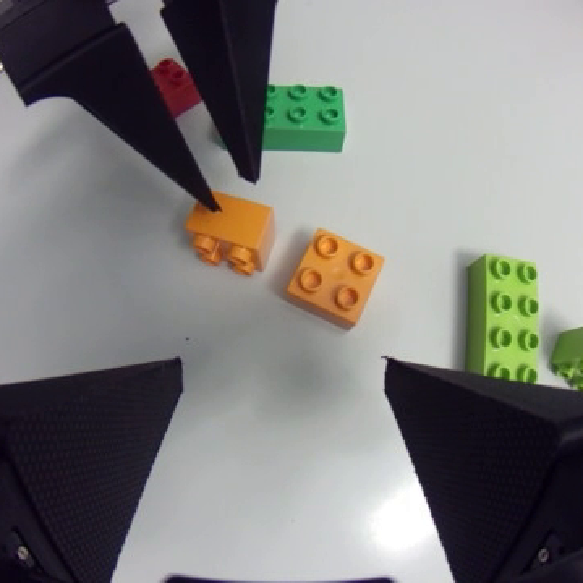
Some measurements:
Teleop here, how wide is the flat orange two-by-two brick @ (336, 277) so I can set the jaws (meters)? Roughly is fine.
0.03 m.
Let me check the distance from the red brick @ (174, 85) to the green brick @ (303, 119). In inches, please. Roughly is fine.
3 in.
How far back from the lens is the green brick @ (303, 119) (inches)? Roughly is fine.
7 in.
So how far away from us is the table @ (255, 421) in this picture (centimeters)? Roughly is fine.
15 cm.
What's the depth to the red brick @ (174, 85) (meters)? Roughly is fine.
0.18 m.
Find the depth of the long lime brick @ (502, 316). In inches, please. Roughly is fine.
6 in.
